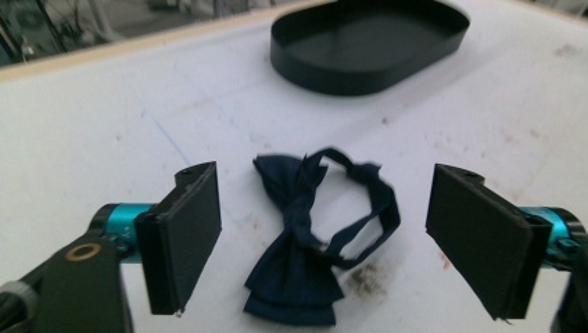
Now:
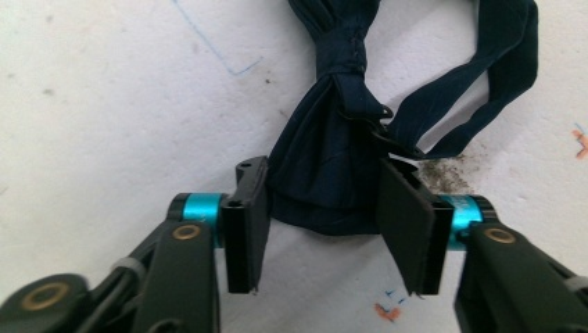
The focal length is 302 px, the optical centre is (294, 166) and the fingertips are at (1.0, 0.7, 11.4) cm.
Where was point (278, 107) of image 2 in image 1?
[261, 241]
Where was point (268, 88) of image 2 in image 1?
[255, 230]
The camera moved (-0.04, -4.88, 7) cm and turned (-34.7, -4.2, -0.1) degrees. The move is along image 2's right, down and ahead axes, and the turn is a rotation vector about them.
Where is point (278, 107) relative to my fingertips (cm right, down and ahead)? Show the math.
Same point in image 1: (261, 241)
Lens distortion: small
Corrected for the turn = (261, 241) rotated by (34.7, 4.2, 0.1) degrees = (283, 52)
Disparity in y = 52 - 107 = -55 px
Pixels from centre = 52 - 166 = -114 px
Depth = (focal length * move down - pixels from centre * move ahead) / disparity = (302 * (-4.88) - (-114) * 7) / (-55) = (-1473.76 - (-798)) / (-55) = -675.76 / (-55) = 12.3 cm
Right of the camera = (x - centre x) * depth / focal length = (278 - 294) * 12.3 / 302 = -0.7 cm
Down from the camera = (y - centre y) * depth / focal length = (107 - 166) * 12.3 / 302 = -2.4 cm
From the fingertips = (right, down, depth) - fingertips = (-0.7, -2.4, 12.3) - (1.0, 0.7, 11.4) = (-1.7, -3.1, 0.9) cm
Between the fingers? no
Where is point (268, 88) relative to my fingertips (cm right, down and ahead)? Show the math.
Same point in image 1: (255, 230)
Lens distortion: small
Corrected for the turn = (255, 230) rotated by (34.7, 4.2, 0.1) degrees = (276, 40)
Disparity in y = 40 - 88 = -48 px
Pixels from centre = 40 - 166 = -126 px
Depth = (focal length * move down - pixels from centre * move ahead) / disparity = (302 * (-4.88) - (-126) * 7) / (-48) = (-1473.76 - (-882)) / (-48) = -591.76 / (-48) = 12.3 cm
Right of the camera = (x - centre x) * depth / focal length = (268 - 294) * 12.3 / 302 = -1.1 cm
Down from the camera = (y - centre y) * depth / focal length = (88 - 166) * 12.3 / 302 = -3.2 cm
From the fingertips = (right, down, depth) - fingertips = (-1.1, -3.2, 12.3) - (1.0, 0.7, 11.4) = (-2.1, -3.9, 0.9) cm
Between the fingers? no
